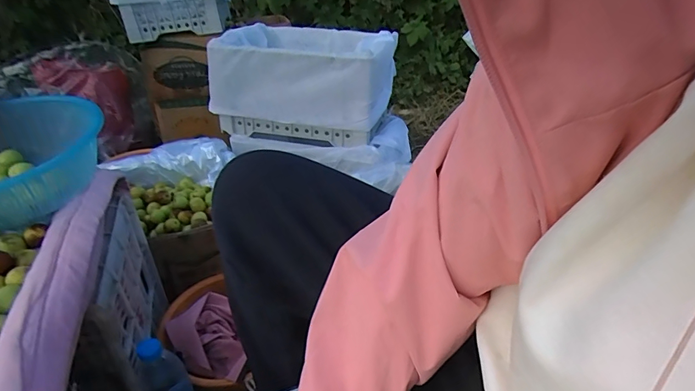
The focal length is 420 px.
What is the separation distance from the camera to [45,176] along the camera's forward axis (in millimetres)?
538

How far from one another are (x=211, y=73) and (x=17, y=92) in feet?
2.77

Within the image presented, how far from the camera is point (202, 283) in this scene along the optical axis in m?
0.89

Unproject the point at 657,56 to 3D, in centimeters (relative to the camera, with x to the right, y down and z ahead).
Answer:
(10.7, -4.8, 14.4)

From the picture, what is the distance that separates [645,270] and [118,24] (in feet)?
7.65

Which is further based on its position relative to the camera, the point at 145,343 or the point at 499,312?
the point at 145,343

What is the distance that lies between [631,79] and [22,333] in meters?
0.52

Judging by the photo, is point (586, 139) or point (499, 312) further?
point (499, 312)

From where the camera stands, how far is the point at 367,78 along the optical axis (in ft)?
3.28

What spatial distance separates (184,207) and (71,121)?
1.009ft

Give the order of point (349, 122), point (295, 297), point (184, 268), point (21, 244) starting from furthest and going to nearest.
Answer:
1. point (349, 122)
2. point (184, 268)
3. point (21, 244)
4. point (295, 297)

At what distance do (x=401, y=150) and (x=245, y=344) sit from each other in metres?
0.71

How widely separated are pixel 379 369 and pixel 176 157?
91.8cm

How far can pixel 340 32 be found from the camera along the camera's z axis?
1.21 m

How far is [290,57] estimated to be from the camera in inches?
39.25

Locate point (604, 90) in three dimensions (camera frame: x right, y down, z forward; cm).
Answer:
(9.7, -3.9, 15.7)

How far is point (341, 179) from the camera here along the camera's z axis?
0.50 metres

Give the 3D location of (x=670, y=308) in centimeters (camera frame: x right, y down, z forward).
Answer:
(12.6, 4.4, 16.3)

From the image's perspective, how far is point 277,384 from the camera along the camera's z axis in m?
0.60

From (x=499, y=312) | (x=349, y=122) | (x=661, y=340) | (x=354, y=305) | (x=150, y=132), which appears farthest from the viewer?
(x=150, y=132)

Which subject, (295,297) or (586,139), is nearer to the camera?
(586,139)

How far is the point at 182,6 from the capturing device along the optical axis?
1.30 m

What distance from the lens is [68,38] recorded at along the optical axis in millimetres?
1787
